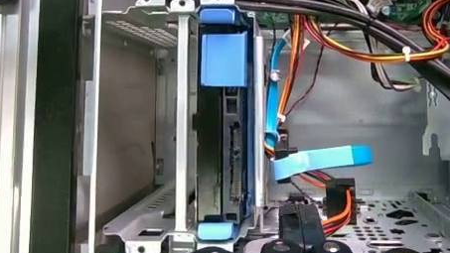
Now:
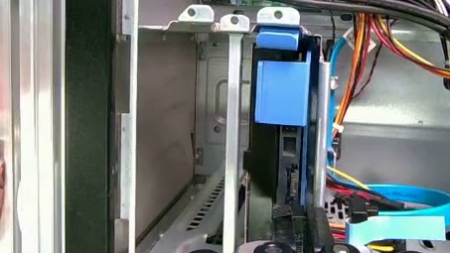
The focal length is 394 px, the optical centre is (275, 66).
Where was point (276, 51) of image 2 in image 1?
[217, 26]
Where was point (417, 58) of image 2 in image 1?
[342, 47]
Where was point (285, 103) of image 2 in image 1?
[226, 68]
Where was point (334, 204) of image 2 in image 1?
hidden
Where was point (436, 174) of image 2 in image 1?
[379, 167]
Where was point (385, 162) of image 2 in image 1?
hidden
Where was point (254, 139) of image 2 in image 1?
[201, 102]
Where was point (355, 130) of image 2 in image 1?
[303, 131]
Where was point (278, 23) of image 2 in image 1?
[218, 3]
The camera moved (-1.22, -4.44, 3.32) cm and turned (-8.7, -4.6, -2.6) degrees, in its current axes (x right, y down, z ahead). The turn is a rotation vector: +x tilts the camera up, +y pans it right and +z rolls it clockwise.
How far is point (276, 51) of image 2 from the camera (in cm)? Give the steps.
Same point in image 1: (217, 26)
Lens distortion: small
Without the rotation = (217, 26) rotated by (8.7, 4.6, 2.6) degrees = (251, -37)
Shift in y = -37 - 51 = -88 px
Pixels from centre = -37 - 66 = -103 px
Depth = (focal length · move down - pixels from centre · move ahead) / shift = (394 · (-4.44) - (-103) · 3.32) / (-88) = (-1749.36 - (-341.96)) / (-88) = -1407.4 / (-88) = 16.0 cm
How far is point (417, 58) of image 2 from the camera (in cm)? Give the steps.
Same point in image 1: (342, 47)
Lens distortion: small
Without the rotation = (342, 47) rotated by (8.7, 4.6, 2.6) degrees = (379, -11)
Shift in y = -11 - 58 = -69 px
Pixels from centre = -11 - 66 = -77 px
Depth = (focal length · move down - pixels from centre · move ahead) / shift = (394 · (-4.44) - (-77) · 3.32) / (-69) = (-1749.36 - (-255.64)) / (-69) = -1493.72 / (-69) = 21.6 cm
